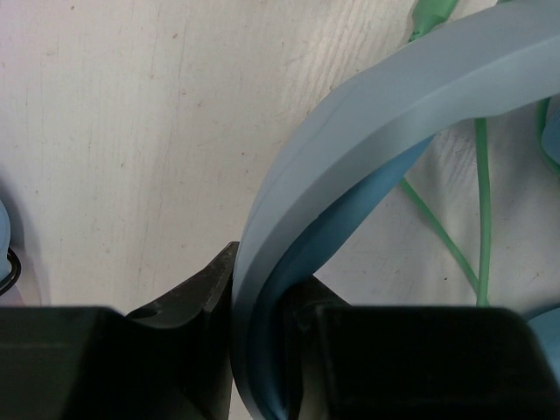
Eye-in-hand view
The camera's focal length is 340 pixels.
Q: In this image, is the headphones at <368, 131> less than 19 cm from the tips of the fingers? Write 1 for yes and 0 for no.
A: 1
